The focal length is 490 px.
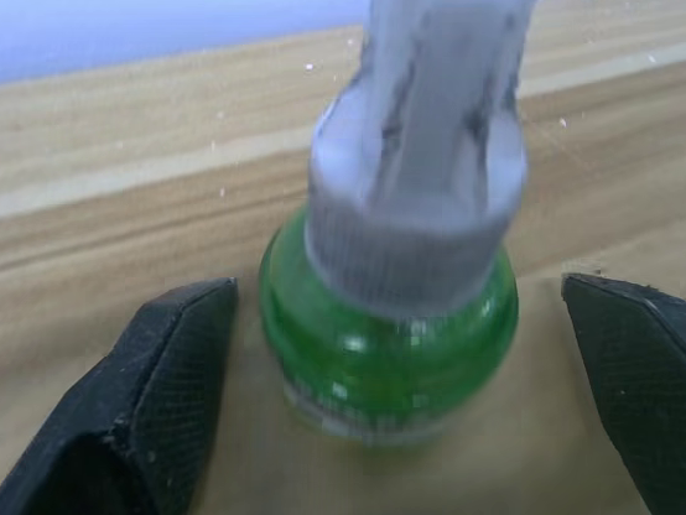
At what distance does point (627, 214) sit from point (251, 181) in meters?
0.10

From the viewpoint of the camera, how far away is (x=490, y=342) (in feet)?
0.26

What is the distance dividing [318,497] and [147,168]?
94 mm

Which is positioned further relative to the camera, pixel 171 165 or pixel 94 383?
pixel 171 165

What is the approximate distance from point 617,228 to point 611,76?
0.233 ft

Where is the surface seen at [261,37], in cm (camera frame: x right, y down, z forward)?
(-2.9, -7.9, 17.4)

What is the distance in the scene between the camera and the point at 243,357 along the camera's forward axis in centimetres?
9.8

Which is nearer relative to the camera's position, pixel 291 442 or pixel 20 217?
pixel 291 442

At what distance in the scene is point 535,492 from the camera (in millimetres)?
86

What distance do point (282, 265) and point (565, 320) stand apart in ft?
0.23

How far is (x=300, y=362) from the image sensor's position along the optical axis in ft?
0.26

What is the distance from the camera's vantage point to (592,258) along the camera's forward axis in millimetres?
119

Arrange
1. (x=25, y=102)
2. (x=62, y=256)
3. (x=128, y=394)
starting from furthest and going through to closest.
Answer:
(x=25, y=102), (x=62, y=256), (x=128, y=394)

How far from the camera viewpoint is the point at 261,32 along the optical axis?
0.572 feet

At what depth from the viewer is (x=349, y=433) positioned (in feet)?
0.28

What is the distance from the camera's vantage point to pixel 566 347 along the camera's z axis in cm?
10.3

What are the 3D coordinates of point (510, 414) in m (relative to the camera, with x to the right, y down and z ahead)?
(0.032, 0.030, 0.093)

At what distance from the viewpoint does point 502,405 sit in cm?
9.4

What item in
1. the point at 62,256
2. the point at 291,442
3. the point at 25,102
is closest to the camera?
the point at 291,442

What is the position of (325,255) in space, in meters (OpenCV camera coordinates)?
(-0.003, 0.000, 0.066)

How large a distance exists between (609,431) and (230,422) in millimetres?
67

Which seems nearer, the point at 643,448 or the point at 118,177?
the point at 643,448

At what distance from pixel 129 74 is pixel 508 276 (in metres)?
0.14
